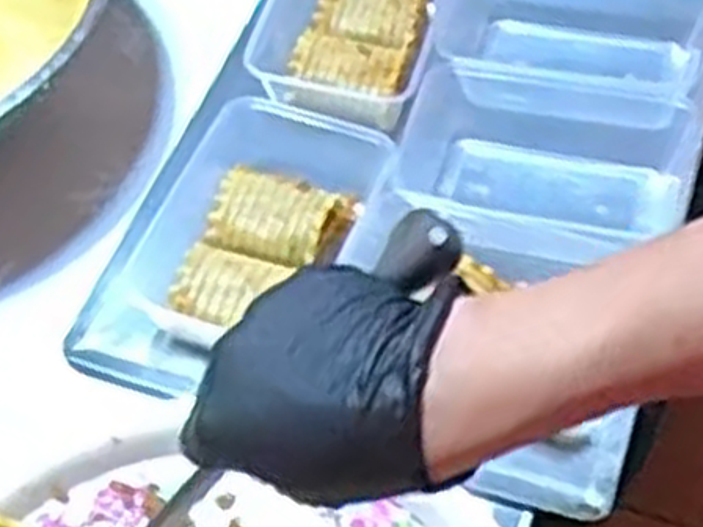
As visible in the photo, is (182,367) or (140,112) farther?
(140,112)

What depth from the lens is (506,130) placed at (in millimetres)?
809

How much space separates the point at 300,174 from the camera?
77.2cm

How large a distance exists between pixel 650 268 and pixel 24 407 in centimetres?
41.7

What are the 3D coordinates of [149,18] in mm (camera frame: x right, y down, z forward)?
(-151, -184, 898)

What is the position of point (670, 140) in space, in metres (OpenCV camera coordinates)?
(0.203, -0.078, 0.771)

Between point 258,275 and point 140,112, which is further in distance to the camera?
point 140,112

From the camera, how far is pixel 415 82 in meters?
0.78

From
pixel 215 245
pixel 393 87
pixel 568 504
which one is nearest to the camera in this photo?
pixel 568 504

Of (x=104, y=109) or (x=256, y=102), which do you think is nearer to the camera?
(x=256, y=102)

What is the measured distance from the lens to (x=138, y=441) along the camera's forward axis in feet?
2.19

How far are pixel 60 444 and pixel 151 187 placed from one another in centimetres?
17.9

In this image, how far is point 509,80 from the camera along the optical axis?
2.596ft

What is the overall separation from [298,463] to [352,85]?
16.34 inches

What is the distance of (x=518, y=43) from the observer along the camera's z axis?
86.9cm

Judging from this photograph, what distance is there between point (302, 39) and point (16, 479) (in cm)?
35.5

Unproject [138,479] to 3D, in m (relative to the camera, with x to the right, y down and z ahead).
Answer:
(-0.118, 0.120, 0.661)

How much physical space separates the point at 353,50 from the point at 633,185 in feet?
0.69

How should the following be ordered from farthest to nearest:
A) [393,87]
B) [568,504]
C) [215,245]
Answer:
1. [393,87]
2. [215,245]
3. [568,504]

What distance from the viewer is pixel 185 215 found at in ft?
2.45

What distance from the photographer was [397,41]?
826 millimetres

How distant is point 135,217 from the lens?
29.72 inches

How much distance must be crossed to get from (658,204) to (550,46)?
0.530 ft
